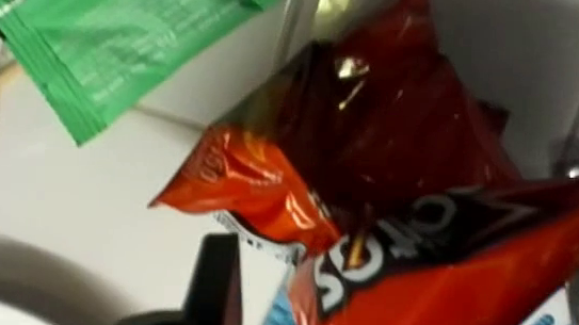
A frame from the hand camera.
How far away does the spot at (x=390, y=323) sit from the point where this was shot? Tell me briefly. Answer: The spot at (x=390, y=323) sits about 224 mm away.
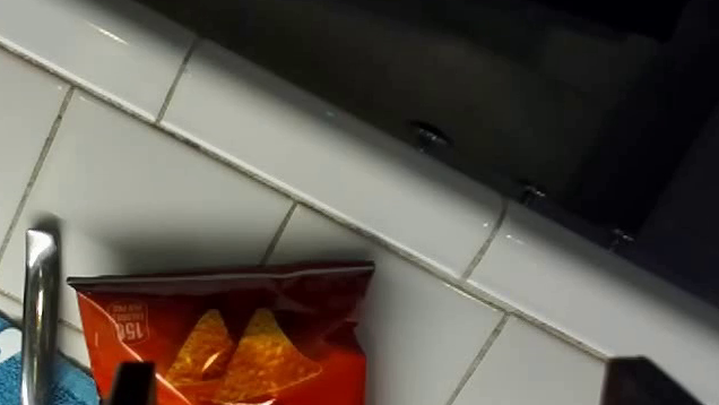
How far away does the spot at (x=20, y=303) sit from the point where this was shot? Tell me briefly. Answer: The spot at (x=20, y=303) sits about 372 mm away.
